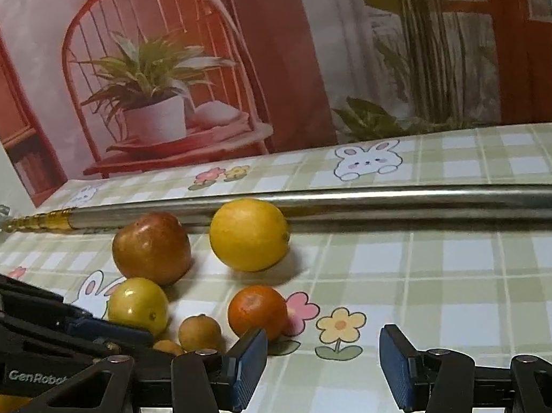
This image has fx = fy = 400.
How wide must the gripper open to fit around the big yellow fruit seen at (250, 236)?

roughly 6.0 centimeters

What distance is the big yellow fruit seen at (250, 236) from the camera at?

roughly 27.9 centimeters

